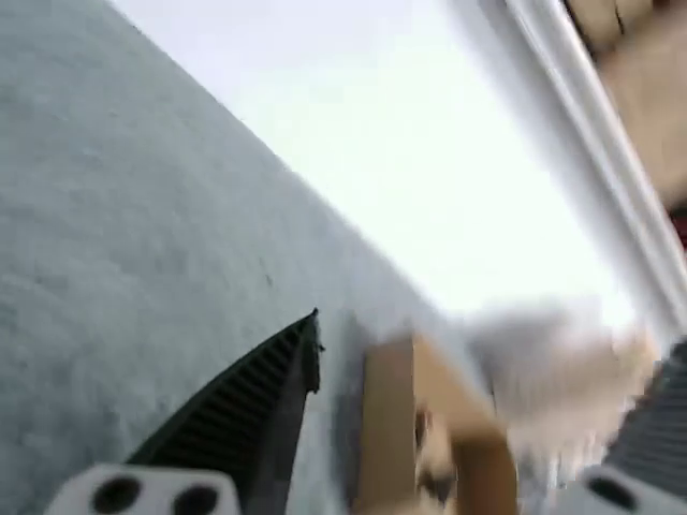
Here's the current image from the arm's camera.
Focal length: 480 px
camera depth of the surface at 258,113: 444 millimeters.
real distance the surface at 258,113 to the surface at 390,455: 311 millimeters.
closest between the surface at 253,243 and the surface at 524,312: The surface at 253,243.
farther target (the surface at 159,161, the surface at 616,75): The surface at 616,75.
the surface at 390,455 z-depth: 315 millimeters.
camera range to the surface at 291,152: 472 millimeters.
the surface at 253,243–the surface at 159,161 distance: 86 millimeters.
